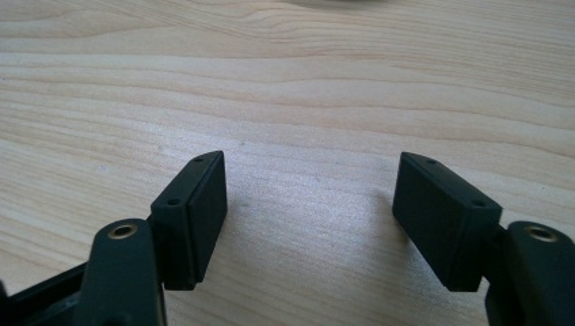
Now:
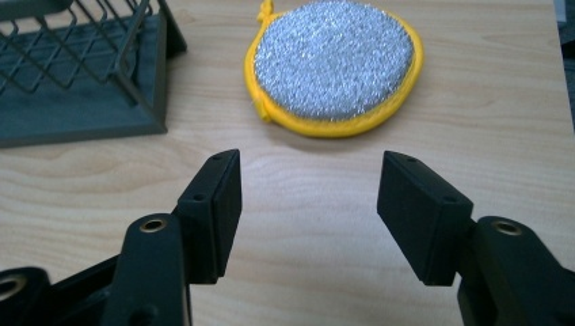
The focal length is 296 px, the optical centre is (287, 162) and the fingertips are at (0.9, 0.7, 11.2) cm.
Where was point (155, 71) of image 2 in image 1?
out of view
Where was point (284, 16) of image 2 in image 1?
out of view
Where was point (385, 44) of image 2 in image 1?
out of view
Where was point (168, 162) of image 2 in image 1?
[141, 11]
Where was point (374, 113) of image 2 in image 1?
out of view
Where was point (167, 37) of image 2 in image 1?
out of view
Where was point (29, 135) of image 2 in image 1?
out of view
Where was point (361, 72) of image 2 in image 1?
out of view
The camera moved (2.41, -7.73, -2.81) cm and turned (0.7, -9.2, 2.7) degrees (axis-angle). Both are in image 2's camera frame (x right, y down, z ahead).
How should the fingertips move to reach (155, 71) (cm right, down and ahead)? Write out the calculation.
Same point in image 1: out of view, so can't triangulate
Estimated depth ≈ 20.9 cm
Right of the camera = (x − centre x) × depth ÷ focal length = (155 − 287) × 20.9 ÷ 296 = -9.3 cm
Down from the camera = (y − centre y) × depth ÷ focal length = (71 − 162) × 20.9 ÷ 296 = -6.4 cm
Offset = (right, down, depth) − fingertips = (-9.3, -6.4, 20.9) − (0.9, 0.7, 11.2) = (-10.2, -7.1, 9.7) cm
Between the fingers? no
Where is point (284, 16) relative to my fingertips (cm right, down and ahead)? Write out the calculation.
Same point in image 1: out of view, so can't triangulate
Estimated depth ≈ 21.1 cm
Right of the camera = (x − centre x) × depth ÷ focal length = (284 − 287) × 21.1 ÷ 296 = -0.2 cm
Down from the camera = (y − centre y) × depth ÷ focal length = (16 − 162) × 21.1 ÷ 296 = -10.4 cm
Offset = (right, down, depth) − fingertips = (-0.2, -10.4, 21.1) − (0.9, 0.7, 11.2) = (-1.1, -11.1, 9.9) cm
Between the fingers? no
